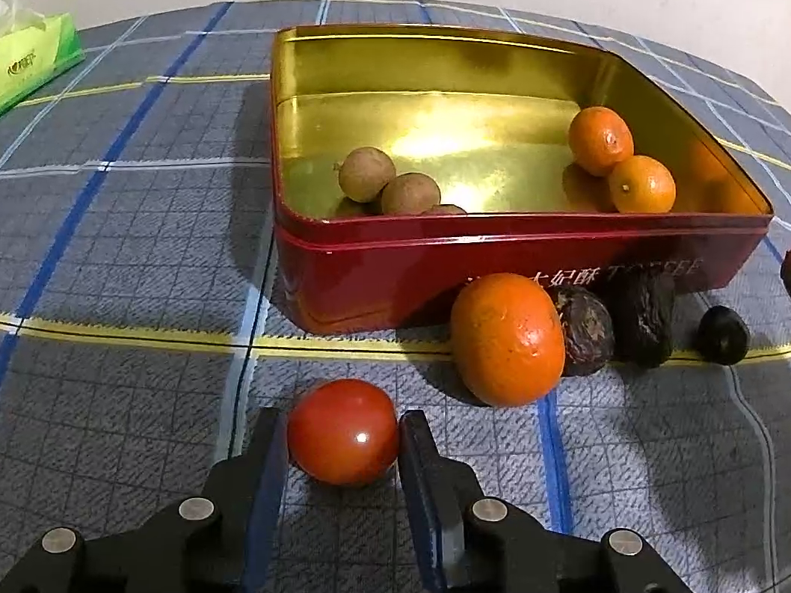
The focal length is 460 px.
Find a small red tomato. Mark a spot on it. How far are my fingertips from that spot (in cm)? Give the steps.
Where the fingertips would meet: pixel (340, 421), depth ≈ 13.1 cm
Small red tomato: pixel (342, 432), depth ≈ 11.0 cm
Ahead = object depth - fingertip depth = 11.0 - 13.1 = -2.1 cm
Right of the fingertips ≈ 0.1 cm
Down from the fingertips ≈ -0.3 cm
Distance = sqrt(ahead^2 + right^2 + down^2) = sqrt((-2.1)^2 + 0.1^2 + (-0.3)^2) = 2.1 cm
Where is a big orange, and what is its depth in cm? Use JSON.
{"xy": [507, 339], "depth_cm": 12.1}
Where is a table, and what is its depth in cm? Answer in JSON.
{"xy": [39, 395], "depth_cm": 14.2}
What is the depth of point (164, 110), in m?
0.267
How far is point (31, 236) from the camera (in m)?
0.194
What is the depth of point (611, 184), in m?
0.199
